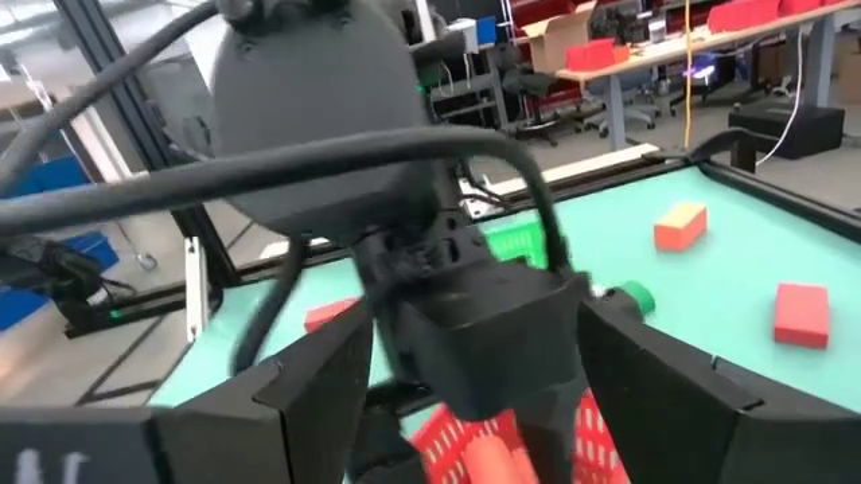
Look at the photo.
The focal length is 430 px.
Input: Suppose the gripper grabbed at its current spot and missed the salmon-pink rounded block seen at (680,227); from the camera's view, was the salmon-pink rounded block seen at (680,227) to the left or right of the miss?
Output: Right.
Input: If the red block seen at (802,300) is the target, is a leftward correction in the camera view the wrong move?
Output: Yes.
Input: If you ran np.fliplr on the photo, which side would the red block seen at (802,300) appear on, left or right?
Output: Left.
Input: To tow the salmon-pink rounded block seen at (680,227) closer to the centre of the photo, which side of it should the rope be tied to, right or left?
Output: Left.
